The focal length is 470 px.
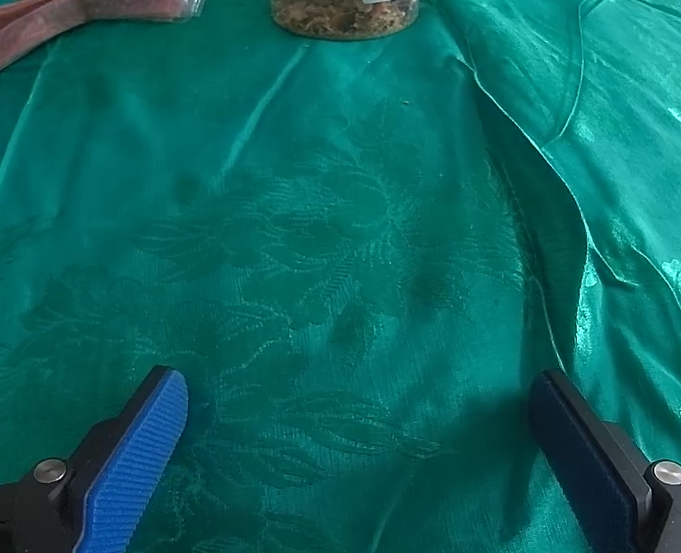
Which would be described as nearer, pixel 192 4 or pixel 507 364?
pixel 507 364

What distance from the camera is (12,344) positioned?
125 millimetres

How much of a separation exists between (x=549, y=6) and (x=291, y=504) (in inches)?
11.49

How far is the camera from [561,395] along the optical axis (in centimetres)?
9.4

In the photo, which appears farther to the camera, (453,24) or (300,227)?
(453,24)

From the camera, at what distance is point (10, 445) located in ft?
0.349

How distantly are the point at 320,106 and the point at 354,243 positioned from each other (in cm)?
7.0

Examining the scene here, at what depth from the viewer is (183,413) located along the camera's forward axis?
0.109 meters

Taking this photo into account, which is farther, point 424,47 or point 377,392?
point 424,47

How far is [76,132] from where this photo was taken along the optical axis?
18.1 cm

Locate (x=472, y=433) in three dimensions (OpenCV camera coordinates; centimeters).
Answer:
(3.2, 3.9, 10.8)

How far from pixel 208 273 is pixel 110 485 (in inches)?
3.00

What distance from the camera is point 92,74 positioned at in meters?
0.207

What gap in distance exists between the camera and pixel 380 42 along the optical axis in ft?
0.673

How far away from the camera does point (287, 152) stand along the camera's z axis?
0.538 feet

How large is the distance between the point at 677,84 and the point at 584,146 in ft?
0.347

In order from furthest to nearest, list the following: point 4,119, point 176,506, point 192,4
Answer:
point 192,4 > point 4,119 > point 176,506

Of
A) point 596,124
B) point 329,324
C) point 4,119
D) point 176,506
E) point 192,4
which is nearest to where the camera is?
point 176,506

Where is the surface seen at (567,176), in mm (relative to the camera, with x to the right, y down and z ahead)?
(83, -36, 154)

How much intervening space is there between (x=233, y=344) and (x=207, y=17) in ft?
0.669

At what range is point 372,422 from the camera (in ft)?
0.365

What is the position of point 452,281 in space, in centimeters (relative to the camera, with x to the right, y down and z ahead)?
(3.2, 0.1, 13.2)

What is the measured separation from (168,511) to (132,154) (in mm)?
133
